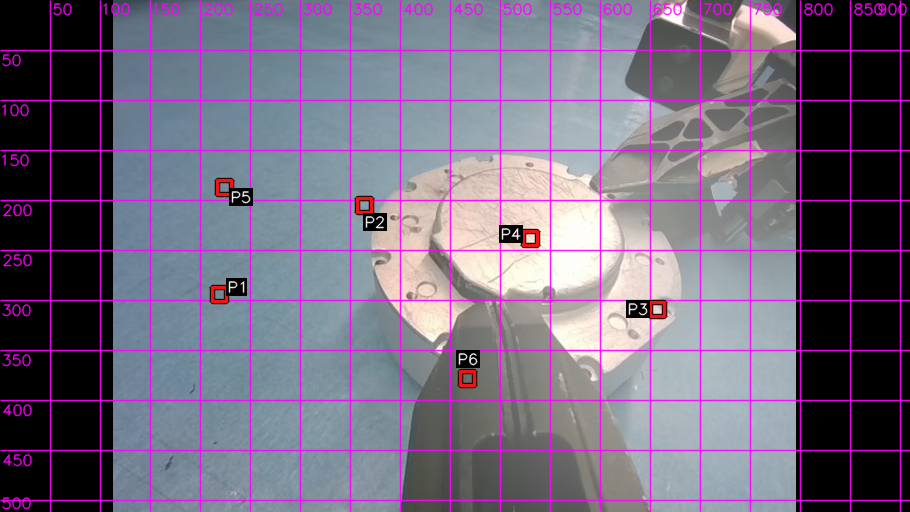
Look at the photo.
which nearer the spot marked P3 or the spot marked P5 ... The spot marked P3
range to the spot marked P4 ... 5 inches
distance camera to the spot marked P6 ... 3 inches
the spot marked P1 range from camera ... 6 inches
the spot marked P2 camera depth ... 8 inches
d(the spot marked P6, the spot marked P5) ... 7 inches
